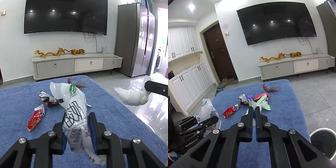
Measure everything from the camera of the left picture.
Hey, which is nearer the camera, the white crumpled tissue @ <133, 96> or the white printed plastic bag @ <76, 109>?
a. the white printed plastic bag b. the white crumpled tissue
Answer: a. the white printed plastic bag
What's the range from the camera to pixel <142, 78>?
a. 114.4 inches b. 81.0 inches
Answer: b. 81.0 inches
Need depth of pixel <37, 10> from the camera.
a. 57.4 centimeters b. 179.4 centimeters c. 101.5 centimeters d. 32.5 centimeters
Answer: c. 101.5 centimeters
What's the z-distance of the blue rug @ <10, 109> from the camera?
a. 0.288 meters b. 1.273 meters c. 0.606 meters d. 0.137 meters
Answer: a. 0.288 meters
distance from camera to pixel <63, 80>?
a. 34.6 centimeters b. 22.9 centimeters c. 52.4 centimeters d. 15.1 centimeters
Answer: c. 52.4 centimeters
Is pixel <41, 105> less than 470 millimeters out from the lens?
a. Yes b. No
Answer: a. Yes
